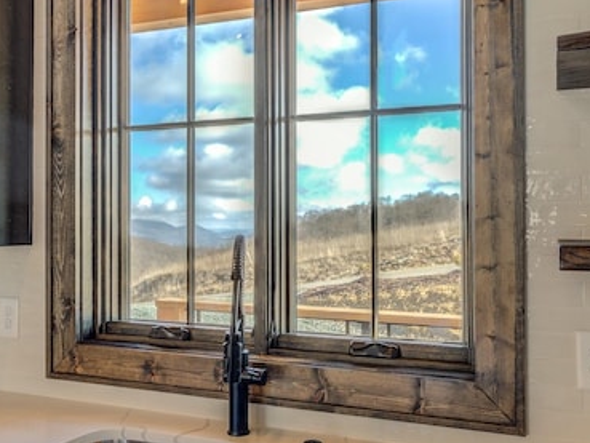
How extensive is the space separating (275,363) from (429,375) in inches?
14.7

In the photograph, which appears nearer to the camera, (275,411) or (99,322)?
(275,411)

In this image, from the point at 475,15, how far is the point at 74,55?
43.6 inches

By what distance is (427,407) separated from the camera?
1431 mm

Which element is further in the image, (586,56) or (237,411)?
(237,411)

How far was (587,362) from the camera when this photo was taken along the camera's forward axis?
1307 millimetres

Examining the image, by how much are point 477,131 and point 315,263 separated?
54cm

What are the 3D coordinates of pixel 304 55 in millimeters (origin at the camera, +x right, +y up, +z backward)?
(26, 435, -1703)

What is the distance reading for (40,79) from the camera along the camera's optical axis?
6.19 ft

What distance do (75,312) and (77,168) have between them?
0.40m

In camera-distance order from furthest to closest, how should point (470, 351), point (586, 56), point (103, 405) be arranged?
point (103, 405) > point (470, 351) > point (586, 56)

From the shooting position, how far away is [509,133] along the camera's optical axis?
136 cm

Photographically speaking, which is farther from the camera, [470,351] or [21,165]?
[21,165]

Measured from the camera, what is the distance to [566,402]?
1.33m

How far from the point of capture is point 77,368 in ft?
6.01

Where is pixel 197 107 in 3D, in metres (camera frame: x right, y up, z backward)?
(-0.27, 0.32, -1.85)

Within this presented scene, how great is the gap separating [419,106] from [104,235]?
98 centimetres

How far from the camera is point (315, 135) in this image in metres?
1.69

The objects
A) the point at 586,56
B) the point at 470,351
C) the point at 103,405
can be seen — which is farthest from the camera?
the point at 103,405

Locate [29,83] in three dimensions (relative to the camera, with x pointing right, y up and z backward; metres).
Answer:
(-0.76, 0.39, -1.89)

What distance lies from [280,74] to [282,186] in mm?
291

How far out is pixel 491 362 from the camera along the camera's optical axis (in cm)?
138

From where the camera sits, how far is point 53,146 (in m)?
1.87
